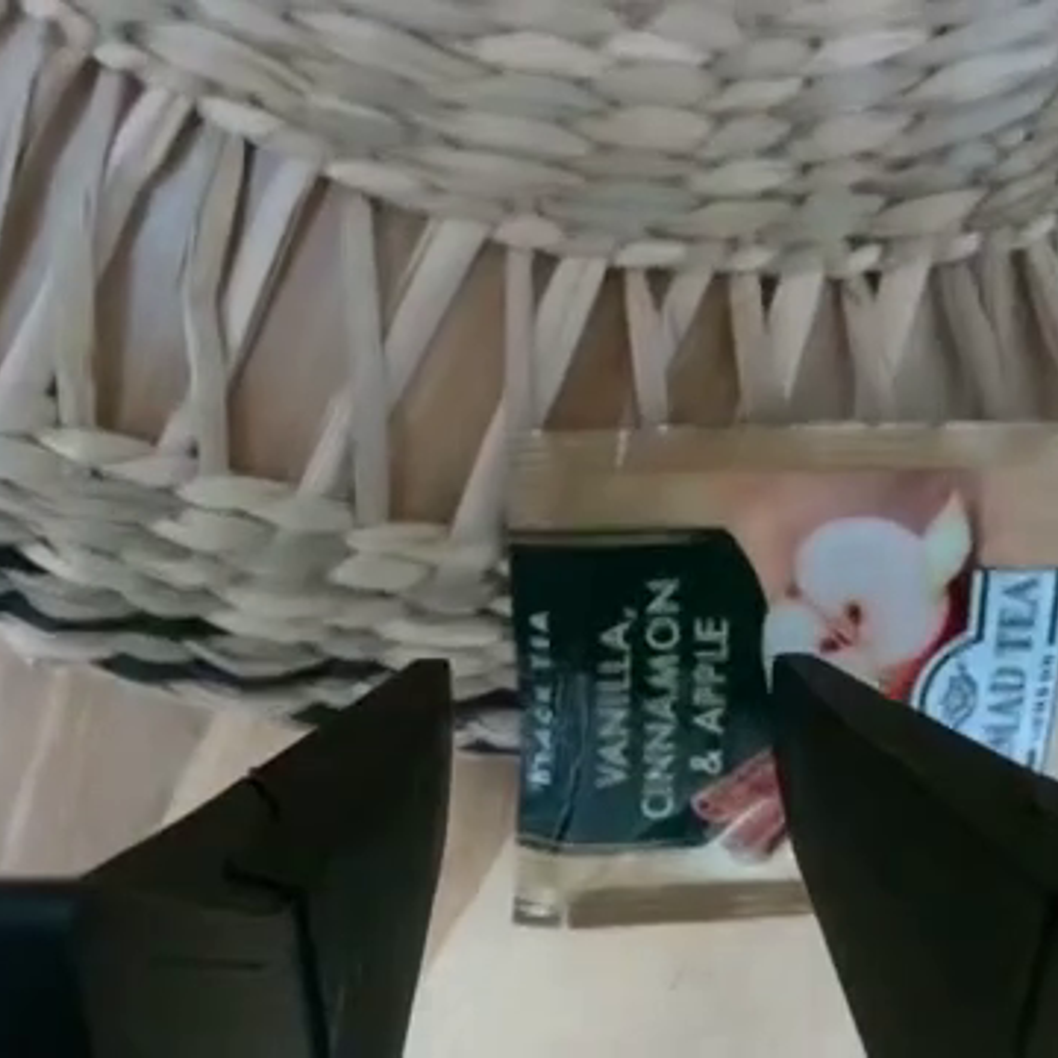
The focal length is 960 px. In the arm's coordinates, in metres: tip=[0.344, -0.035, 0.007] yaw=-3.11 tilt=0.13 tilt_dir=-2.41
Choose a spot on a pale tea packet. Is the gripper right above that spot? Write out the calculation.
Pale tea packet: pixel (915, 553)
Where the gripper would land: (619, 704)
Offset right in the picture ≈ 0.034 m
Offset up in the picture ≈ 0.017 m
Picture right, in the arm's axes = (cos(yaw), sin(yaw)) = (cos(-3.11), sin(-3.11)) = (-1.000, -0.032)
Picture up, in the arm's axes = (-sin(yaw), cos(yaw)) = (0.032, -1.000)
Move = offset right × picture right + offset up × picture up = 0.034 × (-1.000, -0.032) + 0.017 × (0.032, -1.000) = (-0.033, -0.018) m
Target = tip + move = (0.344, -0.035) + (-0.033, -0.018) = (0.311, -0.053) m
Length of the move = √((-0.033)² + (-0.018)²) = 0.038 m
Lined up (within 0.02 m)? 0.038 ≥ 0.02, so no
